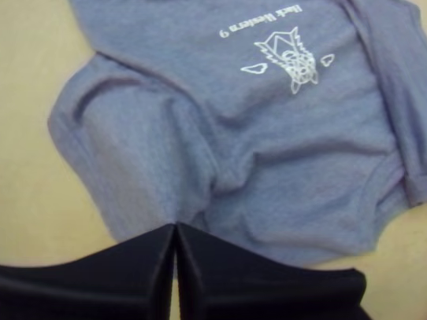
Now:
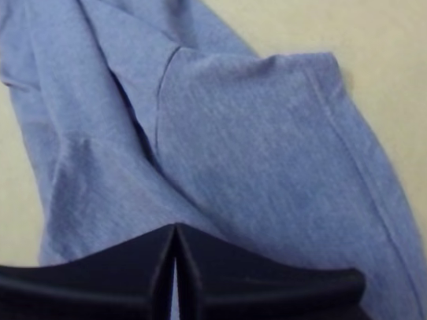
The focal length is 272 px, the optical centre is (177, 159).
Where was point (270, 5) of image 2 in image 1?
out of view
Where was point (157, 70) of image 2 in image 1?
out of view
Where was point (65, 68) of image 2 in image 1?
out of view
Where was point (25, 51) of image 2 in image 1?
out of view
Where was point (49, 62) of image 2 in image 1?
out of view
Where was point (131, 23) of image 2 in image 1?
out of view
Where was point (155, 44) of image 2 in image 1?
out of view
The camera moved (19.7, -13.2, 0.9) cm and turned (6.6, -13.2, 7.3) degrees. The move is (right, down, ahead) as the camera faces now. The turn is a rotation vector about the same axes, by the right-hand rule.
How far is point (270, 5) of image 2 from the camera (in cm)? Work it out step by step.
Same point in image 1: out of view, so can't triangulate
Depth ≈ 14.7 cm
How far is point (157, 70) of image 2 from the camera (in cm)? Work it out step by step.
Same point in image 1: out of view, so can't triangulate
Depth ≈ 13.7 cm
